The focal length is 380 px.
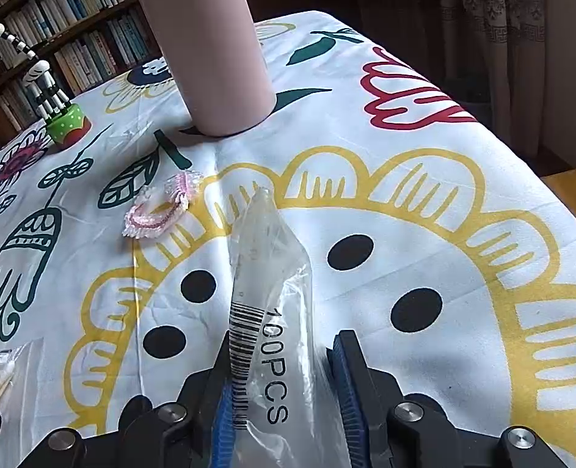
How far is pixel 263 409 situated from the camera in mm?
107

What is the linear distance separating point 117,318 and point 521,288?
17.5 cm

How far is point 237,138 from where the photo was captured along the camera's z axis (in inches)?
9.53

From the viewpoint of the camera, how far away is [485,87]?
1.031 metres

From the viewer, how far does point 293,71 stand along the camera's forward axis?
11.73 inches

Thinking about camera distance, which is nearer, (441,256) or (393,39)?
(441,256)

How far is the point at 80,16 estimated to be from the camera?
1088 millimetres

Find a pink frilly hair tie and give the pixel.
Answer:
(163,208)

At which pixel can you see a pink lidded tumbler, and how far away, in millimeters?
(206, 27), 196 millimeters

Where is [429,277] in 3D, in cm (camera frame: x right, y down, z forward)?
(5.3, 1.6, 13.5)

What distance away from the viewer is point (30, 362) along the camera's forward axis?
15.8 centimetres

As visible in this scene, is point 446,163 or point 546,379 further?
point 446,163

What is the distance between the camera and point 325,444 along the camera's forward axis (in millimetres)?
101

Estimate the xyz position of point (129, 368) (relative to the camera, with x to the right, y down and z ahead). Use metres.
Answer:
(-0.068, 0.057, 0.143)

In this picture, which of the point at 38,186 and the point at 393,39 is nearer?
the point at 38,186

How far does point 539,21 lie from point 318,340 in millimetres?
1126

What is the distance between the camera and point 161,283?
17.1 cm

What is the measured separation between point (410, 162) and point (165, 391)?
0.507ft
